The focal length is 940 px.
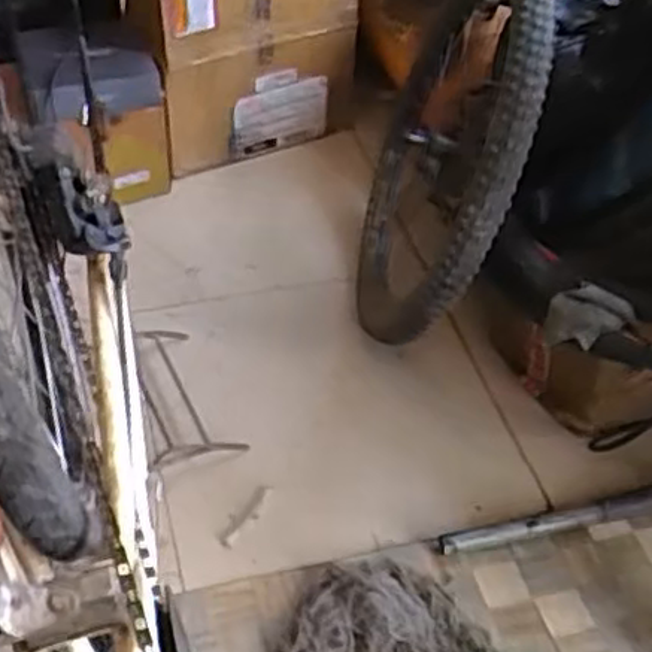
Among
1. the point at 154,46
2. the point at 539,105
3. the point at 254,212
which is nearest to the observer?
the point at 539,105

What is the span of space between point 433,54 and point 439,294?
0.600m

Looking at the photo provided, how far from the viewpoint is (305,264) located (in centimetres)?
188.5

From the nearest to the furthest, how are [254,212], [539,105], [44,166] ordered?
[44,166] < [539,105] < [254,212]

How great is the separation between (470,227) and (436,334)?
44.0cm

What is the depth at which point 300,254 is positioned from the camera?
6.226 feet

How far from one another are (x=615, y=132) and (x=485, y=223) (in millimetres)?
289

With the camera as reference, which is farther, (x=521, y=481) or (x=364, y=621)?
(x=521, y=481)

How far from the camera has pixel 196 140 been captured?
1942mm

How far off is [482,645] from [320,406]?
0.465m

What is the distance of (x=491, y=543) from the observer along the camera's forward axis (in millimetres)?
1409

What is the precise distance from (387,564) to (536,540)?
22.6 centimetres

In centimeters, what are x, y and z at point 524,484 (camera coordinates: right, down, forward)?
(31.5, 25.2, 151.5)

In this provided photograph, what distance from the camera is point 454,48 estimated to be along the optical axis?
174.3cm

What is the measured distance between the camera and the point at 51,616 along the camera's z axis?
0.496 m

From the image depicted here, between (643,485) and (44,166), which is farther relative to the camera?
(643,485)

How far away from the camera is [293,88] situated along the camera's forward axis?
1.967 metres

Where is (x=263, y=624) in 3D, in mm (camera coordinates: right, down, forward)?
(-88, 418, 1314)

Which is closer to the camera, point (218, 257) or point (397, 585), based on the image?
point (397, 585)

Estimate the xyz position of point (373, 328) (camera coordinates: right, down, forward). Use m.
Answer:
(0.079, 0.005, 1.579)

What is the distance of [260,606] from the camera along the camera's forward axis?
1.334 m

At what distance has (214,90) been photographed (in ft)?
6.192

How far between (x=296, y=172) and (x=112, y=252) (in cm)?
145.4
